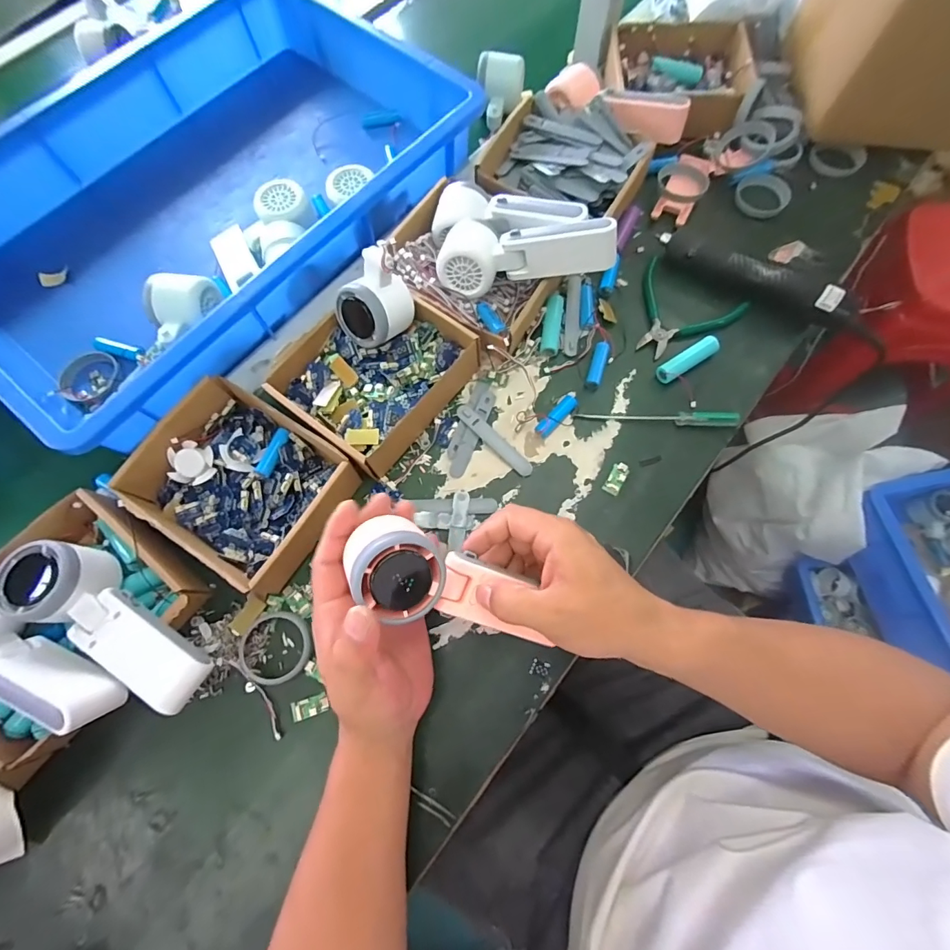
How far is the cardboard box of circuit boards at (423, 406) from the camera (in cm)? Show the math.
Opposite edges: (429, 304), (315, 432)
Real size across the view ~ 16.9 cm
Size in the image = sqrt((429 - 315)**2 + (432 - 304)**2) = 171 px
Focal length ~ 440 px
Distance = focal length * real size / size in the image = 440 * 16.9 / 171 = 43.5 cm
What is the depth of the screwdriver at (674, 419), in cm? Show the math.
Opposite edges: (573, 415), (740, 420)
Real size across the view ~ 16.5 cm
Size in the image = sqrt((740 - 573)**2 + (420 - 415)**2) = 167 px
Distance = focal length * real size / size in the image = 440 * 16.5 / 167 = 43.5 cm
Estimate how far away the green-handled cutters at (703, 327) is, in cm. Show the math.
Opposite edges: (648, 264), (745, 313)
Real size across the view ~ 11.5 cm
Size in the image = sqrt((745 - 648)**2 + (313 - 264)**2) = 109 px
Distance = focal length * real size / size in the image = 440 * 11.5 / 109 = 46.4 cm
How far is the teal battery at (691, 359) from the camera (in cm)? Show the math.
Opposite edges: (656, 379), (718, 339)
Real size across the view ~ 7.6 cm
Size in the image = sqrt((718 - 656)**2 + (379 - 339)**2) = 74 px
Distance = focal length * real size / size in the image = 440 * 7.6 / 74 = 45.2 cm
